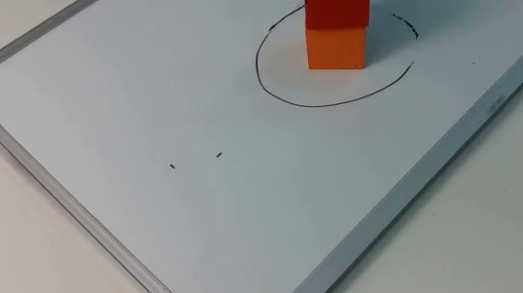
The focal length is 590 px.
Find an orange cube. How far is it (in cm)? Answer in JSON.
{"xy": [333, 49], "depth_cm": 49.2}
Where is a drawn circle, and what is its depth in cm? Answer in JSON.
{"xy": [286, 78], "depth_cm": 51.1}
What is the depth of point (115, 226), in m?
0.44
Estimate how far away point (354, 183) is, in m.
0.45
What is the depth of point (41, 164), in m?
0.48
